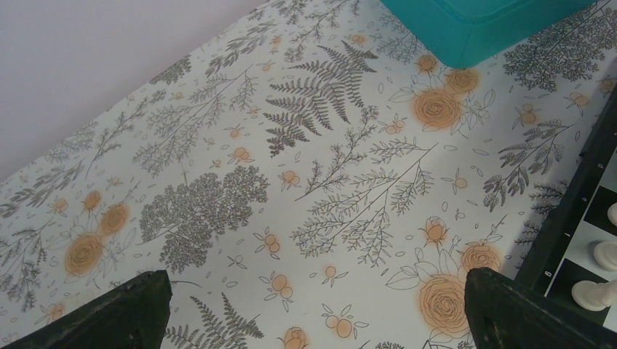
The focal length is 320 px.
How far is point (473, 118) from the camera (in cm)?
28.6
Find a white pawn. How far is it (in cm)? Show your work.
Position in the image: (594, 296)
Opposite edges: (593, 282), (594, 310)
Size in pixels = sqrt((594 - 593)**2 + (310 - 282)**2) = 28 px
Actual size ~ 1.7 cm
Depth = focal length * actual size / size in pixels = 320 * 1.7 / 28 = 19.4 cm
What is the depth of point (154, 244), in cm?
29.0
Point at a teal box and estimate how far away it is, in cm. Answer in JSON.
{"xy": [466, 29], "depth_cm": 27.0}
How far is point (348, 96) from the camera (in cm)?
32.0
